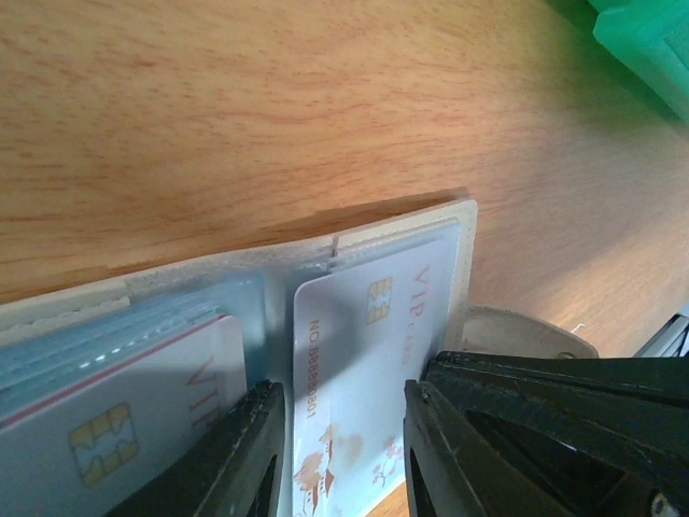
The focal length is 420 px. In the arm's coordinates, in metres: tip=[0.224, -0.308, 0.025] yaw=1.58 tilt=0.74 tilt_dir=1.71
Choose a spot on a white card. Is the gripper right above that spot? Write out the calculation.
White card: at (80, 449)
Going straight down, the gripper lands at: (321, 387)
Offset right in the picture ≈ -0.049 m
Offset up in the picture ≈ 0.015 m (measured parallel to the ground, though from here the point appears below the landing spot)
Picture right, in the arm's axes = (cos(yaw), sin(yaw)) = (cos(1.58), sin(1.58)) = (-0.009, 1.000)
Picture up, in the arm's axes = (-sin(yaw), cos(yaw)) = (-1.000, -0.009)
Move = offset right × picture right + offset up × picture up = -0.049 × (-0.009, 1.000) + 0.015 × (-1.000, -0.009) = (-0.015, -0.049) m
Target = tip + move = (0.224, -0.308) + (-0.015, -0.049) = (0.209, -0.357) m
Distance to move = √((-0.015)² + (-0.049)²) = 0.051 m
Lined up (within 0.02 m)? 0.051 ≥ 0.02, so no
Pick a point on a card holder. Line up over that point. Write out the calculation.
Card holder: at (56, 333)
Going straight down, the gripper lands at: (321, 387)
Offset right in the picture ≈ -0.048 m
Offset up in the picture ≈ 0.031 m
Picture right, in the arm's axes = (cos(yaw), sin(yaw)) = (cos(1.58), sin(1.58)) = (-0.009, 1.000)
Picture up, in the arm's axes = (-sin(yaw), cos(yaw)) = (-1.000, -0.009)
Move = offset right × picture right + offset up × picture up = -0.048 × (-0.009, 1.000) + 0.031 × (-1.000, -0.009) = (-0.031, -0.048) m
Target = tip + move = (0.224, -0.308) + (-0.031, -0.048) = (0.193, -0.356) m
Distance to move = √((-0.031)² + (-0.048)²) = 0.057 m
Lined up before the move (within 0.02 m)? 0.057 ≥ 0.02, so no
